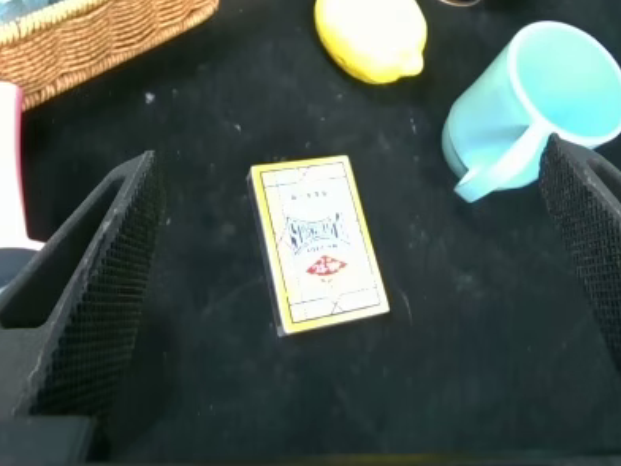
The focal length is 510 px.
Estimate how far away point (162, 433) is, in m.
0.25
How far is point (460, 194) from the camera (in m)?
0.32
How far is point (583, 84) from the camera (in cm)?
31.2
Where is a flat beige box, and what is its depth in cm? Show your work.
Pixel: (319, 240)
Endpoints: (305, 161), (334, 324)
Apparent span = sqrt((334 - 305)^2 + (324 - 161)^2) = 166 px
Actual span ≈ 9.6 cm
Depth = focal length * actual span / apparent span = 510 * 9.6 / 166 = 29.5 cm
